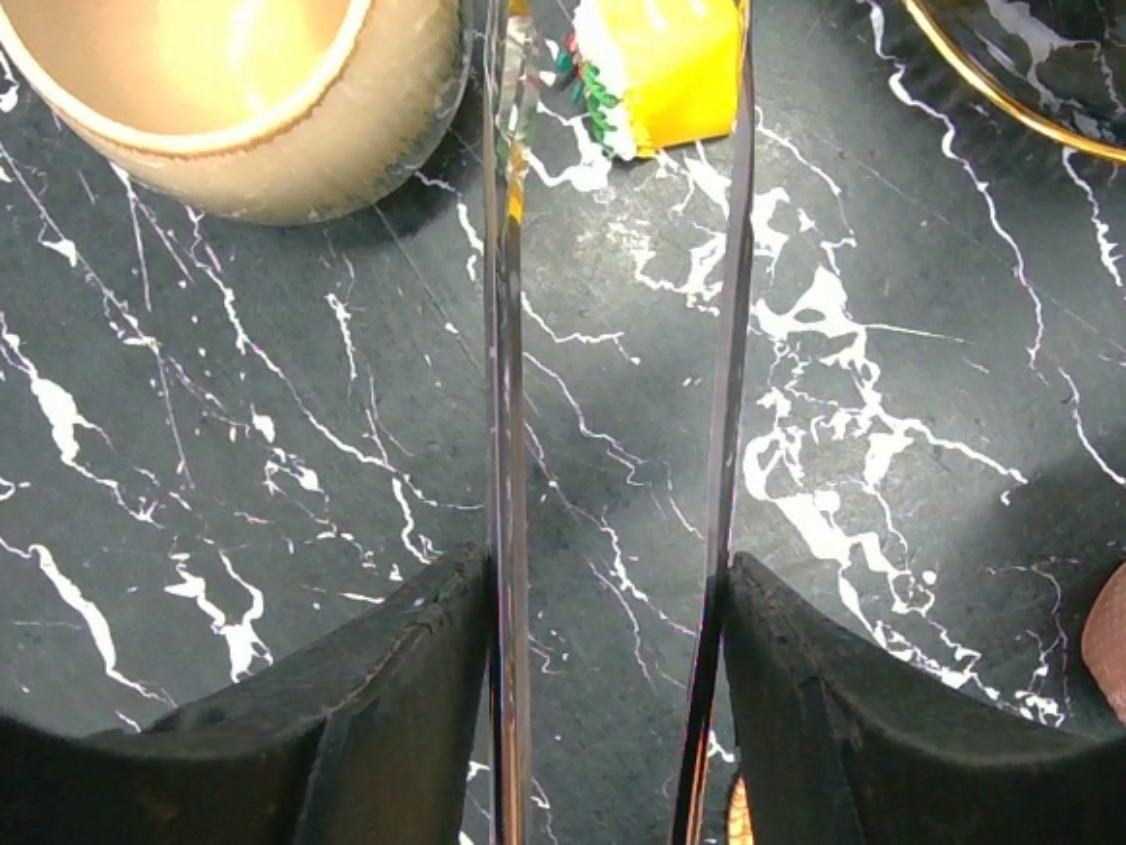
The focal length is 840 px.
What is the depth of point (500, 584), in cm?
15.2
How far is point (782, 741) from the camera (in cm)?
9.6
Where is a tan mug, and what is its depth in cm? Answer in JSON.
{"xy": [331, 113], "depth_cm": 17.5}
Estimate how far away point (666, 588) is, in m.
0.277
